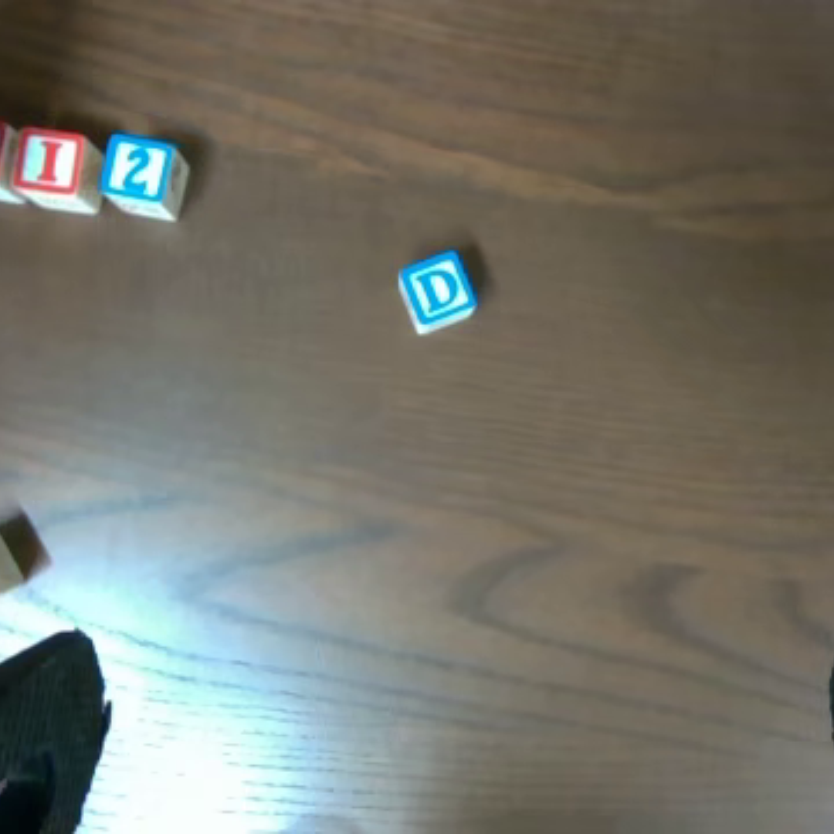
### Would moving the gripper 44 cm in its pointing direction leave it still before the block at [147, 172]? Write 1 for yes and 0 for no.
0

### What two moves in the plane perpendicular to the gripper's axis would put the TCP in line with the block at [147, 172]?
left 14.8 cm, up 2.8 cm

